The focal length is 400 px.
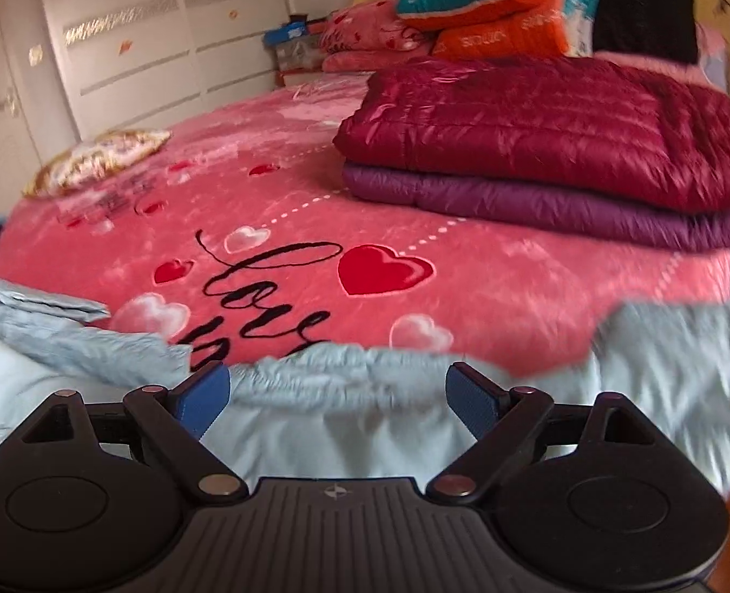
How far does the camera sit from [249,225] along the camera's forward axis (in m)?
0.47

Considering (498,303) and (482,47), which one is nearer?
(498,303)

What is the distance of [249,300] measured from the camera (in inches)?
14.08

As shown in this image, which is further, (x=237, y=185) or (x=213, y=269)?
(x=237, y=185)

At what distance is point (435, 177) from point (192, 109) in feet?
7.71

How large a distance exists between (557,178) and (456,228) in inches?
4.67

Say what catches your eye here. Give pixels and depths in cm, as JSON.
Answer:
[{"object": "folded dark red padded jacket", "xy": [552, 134], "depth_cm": 33.5}, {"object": "bedspread", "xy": [470, 231], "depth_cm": 40.5}]

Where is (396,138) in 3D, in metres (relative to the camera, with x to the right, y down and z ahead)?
(0.034, -0.164, 0.404)

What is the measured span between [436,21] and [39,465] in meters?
1.49

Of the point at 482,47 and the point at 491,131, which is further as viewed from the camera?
the point at 482,47

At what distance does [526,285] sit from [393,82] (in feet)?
0.95

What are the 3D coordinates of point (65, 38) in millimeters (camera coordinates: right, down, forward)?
(-1654, -1417, 1442)

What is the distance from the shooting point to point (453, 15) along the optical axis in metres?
1.07

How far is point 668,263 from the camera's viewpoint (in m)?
0.31

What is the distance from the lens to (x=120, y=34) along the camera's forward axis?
1.66 meters

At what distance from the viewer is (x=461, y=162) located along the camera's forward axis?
387mm

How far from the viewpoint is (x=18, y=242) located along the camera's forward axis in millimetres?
589

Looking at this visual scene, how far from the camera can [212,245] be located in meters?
0.44
